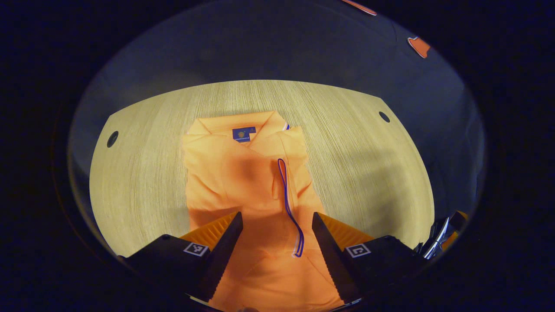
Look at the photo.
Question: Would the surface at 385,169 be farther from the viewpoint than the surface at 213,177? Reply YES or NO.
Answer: YES

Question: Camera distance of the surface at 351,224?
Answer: 17.9 cm

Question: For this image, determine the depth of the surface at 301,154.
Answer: 22.3 cm

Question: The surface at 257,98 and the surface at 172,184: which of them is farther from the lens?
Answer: The surface at 257,98

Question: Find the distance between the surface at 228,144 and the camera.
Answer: 19.9 cm

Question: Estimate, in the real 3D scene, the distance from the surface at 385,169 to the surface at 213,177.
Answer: 33.8 cm

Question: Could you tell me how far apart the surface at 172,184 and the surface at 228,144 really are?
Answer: 11.6 cm

